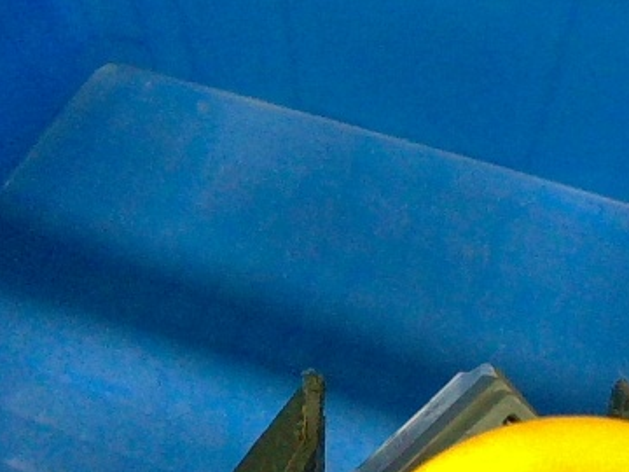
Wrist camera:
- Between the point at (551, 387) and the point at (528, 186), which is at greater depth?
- Farther: the point at (528, 186)
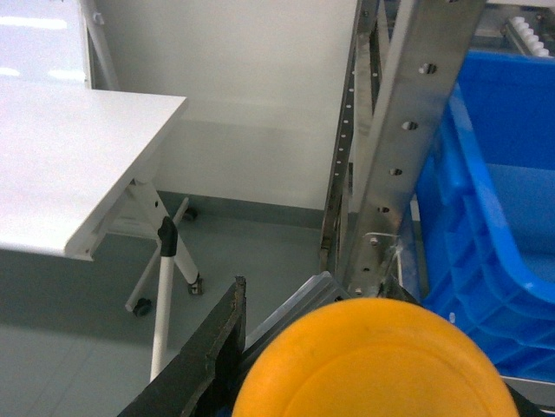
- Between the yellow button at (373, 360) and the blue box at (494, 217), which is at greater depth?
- Farther: the blue box
